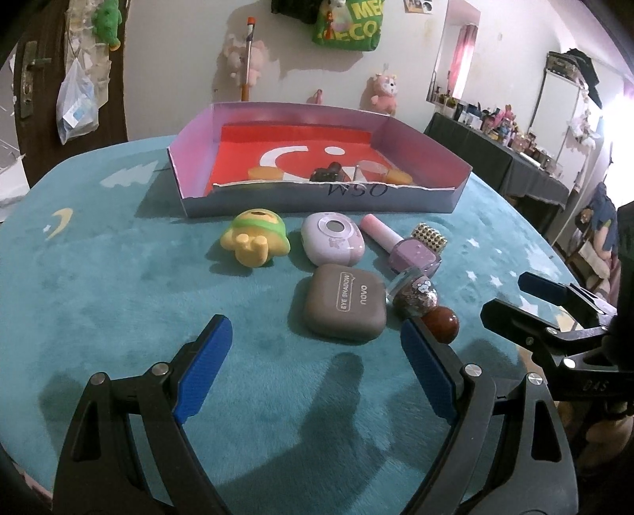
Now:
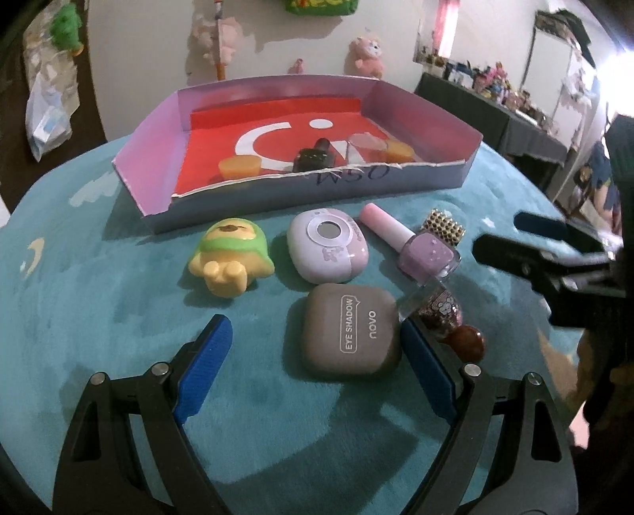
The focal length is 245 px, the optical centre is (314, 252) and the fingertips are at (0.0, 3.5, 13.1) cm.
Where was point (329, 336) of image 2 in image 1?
[328, 298]
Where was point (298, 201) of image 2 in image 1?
[310, 207]
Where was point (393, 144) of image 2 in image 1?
[395, 172]
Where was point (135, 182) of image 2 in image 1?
[180, 170]
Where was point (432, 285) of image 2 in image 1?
[413, 270]
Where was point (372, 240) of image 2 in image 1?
[368, 242]
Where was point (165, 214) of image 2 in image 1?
[203, 200]
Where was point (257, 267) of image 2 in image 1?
[276, 245]
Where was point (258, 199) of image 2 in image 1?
[278, 201]
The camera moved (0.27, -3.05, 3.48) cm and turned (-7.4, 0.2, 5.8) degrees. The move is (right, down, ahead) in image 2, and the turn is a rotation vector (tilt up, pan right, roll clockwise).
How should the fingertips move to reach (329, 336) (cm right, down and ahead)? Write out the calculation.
In image 1: (328, 298)
Lens distortion: small
With the camera's turn undone = (328, 298) rotated by (7.4, -0.2, -5.8) degrees = (330, 264)
Shift in y = 264 - 336 = -72 px
Pixels from centre = 264 - 252 = 12 px
Depth = (focal length * move down - pixels from centre * move ahead) / shift = (245 * (-3.05) - 12 * 3.48) / (-72) = (-747.25 - 41.76) / (-72) = -789.01 / (-72) = 11.0 cm
Right of the camera = (x - centre x) * depth / focal length = (329 - 314) * 11.0 / 245 = 0.7 cm
Down from the camera = (y - centre y) * depth / focal length = (336 - 252) * 11.0 / 245 = 3.8 cm
From the fingertips = (right, down, depth) - fingertips = (0.7, 3.8, 11.0) - (0.0, 3.5, 13.1) = (0.7, 0.3, -2.1) cm
Between the fingers? yes
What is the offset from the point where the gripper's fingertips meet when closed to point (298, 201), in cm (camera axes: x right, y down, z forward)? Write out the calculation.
In image 1: (310, 207)
Lens distortion: small
With the camera's turn undone = (310, 207) rotated by (7.4, -0.2, -5.8) degrees = (303, 174)
Shift in y = 174 - 201 = -27 px
Pixels from centre = 174 - 252 = -78 px
Depth = (focal length * move down - pixels from centre * move ahead) / shift = (245 * (-3.05) - (-78) * 3.48) / (-27) = (-747.25 - (-271.44)) / (-27) = -475.81 / (-27) = 17.6 cm
Right of the camera = (x - centre x) * depth / focal length = (298 - 314) * 17.6 / 245 = -1.1 cm
Down from the camera = (y - centre y) * depth / focal length = (201 - 252) * 17.6 / 245 = -3.7 cm
From the fingertips = (right, down, depth) - fingertips = (-1.1, -3.7, 17.6) - (0.0, 3.5, 13.1) = (-1.1, -7.2, 4.5) cm
Between the fingers? no
